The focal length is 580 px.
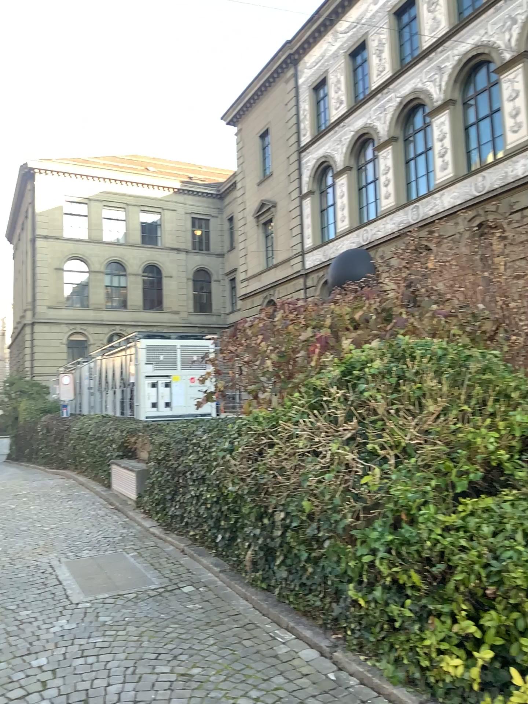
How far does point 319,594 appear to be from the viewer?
156 inches

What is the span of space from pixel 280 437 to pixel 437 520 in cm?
173

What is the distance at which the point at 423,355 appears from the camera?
4121 mm

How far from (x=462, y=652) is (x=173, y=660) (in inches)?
69.9

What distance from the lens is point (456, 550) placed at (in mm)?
3016

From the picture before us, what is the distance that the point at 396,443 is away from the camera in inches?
150

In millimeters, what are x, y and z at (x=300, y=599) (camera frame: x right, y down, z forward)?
(263, 1821, 4172)

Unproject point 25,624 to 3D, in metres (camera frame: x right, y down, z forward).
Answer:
(-1.74, 2.05, 4.28)

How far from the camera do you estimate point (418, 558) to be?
3195 mm

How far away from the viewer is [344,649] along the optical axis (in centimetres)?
360

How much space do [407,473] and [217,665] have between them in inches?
64.7

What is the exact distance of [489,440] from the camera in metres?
3.36

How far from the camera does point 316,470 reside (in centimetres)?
422

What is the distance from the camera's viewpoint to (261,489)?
4.97 metres

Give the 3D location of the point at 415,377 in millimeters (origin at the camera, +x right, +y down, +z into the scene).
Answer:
(1043, 222, 4000)
